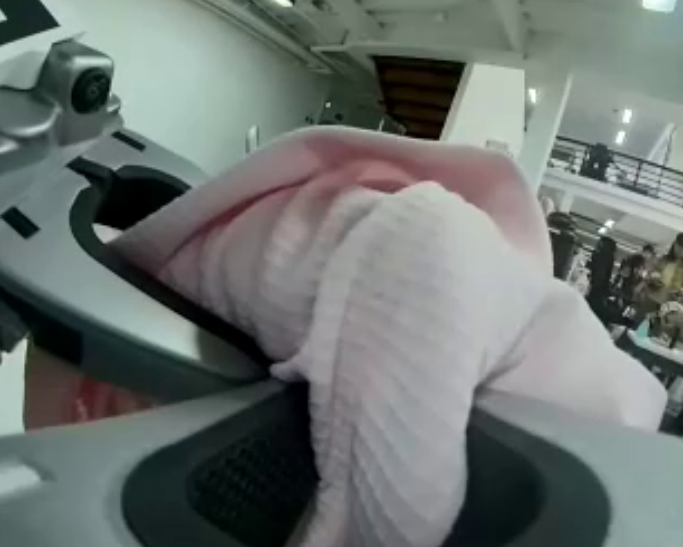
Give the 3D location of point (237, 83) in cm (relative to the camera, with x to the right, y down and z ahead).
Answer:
(-141.6, -244.1, 391.6)

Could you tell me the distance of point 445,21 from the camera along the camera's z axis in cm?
255.0

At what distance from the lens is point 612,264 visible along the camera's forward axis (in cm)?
266.0

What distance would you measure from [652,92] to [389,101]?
318.6 centimetres

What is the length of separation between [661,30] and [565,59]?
31.72 inches

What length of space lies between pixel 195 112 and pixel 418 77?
9.227 feet

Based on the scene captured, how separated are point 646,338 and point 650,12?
2.31 meters

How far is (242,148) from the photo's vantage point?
4.47 metres

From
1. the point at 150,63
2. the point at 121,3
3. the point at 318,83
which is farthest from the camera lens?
the point at 318,83

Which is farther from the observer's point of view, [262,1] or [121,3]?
[262,1]

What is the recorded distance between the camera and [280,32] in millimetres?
3535

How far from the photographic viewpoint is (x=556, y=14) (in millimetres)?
1770

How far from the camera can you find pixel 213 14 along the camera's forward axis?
3.19 metres

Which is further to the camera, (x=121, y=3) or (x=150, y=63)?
(x=150, y=63)

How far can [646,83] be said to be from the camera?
1726 mm

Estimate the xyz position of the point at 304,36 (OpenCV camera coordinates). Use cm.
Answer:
(-54.9, -311.2, 379.9)

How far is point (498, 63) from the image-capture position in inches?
99.04

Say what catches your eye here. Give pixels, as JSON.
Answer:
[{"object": "cloth", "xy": [387, 309]}]
